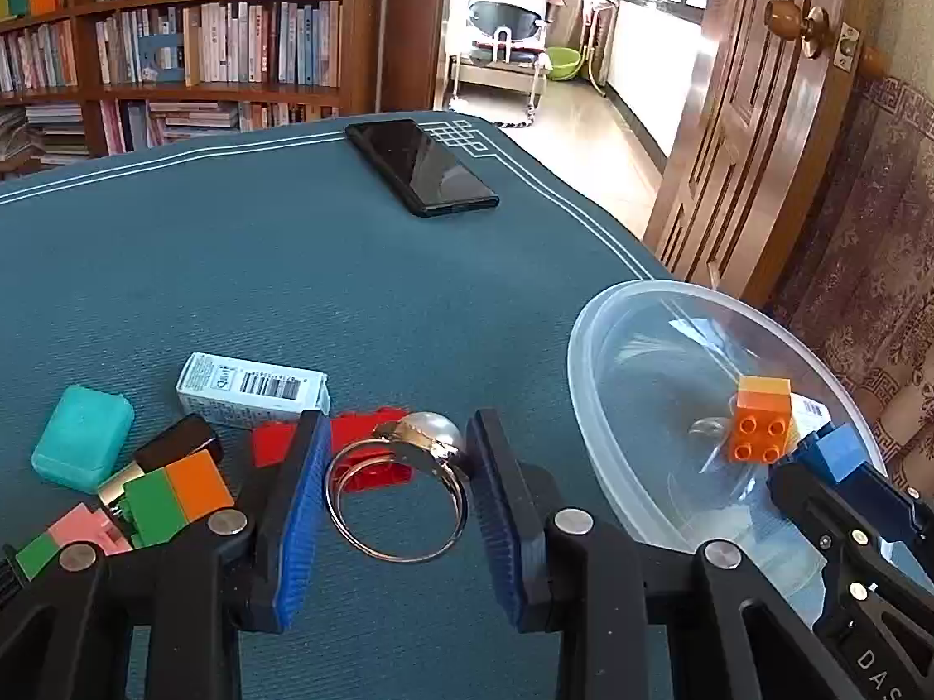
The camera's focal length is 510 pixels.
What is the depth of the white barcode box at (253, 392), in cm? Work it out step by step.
Actual span: about 2.9 cm
Edge pixels: (248, 427), (258, 362)
Apparent span = sqrt((258 - 248)^2 + (427 - 362)^2) = 66 px
Distance from the camera = focal length * actual span / apparent span = 510 * 2.9 / 66 = 22.4 cm
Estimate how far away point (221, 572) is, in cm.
6.5
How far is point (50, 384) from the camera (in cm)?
22.5
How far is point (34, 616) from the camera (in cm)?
4.8
